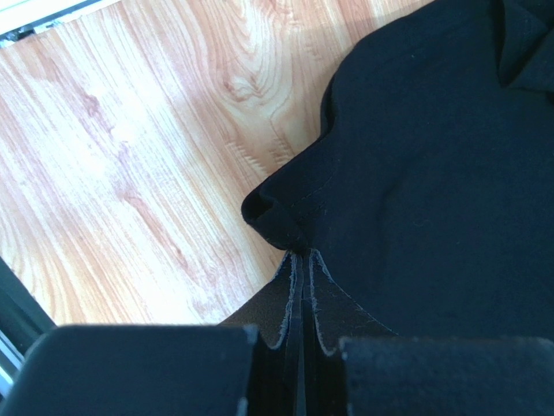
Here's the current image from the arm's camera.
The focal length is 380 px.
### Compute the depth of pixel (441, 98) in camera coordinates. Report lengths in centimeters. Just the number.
25.4

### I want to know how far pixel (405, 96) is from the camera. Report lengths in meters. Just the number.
0.248

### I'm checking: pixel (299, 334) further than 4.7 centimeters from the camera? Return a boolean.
true

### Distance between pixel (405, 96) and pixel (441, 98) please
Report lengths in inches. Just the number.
1.1

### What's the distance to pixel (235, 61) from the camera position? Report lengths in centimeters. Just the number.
22.7

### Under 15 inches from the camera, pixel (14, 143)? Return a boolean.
true

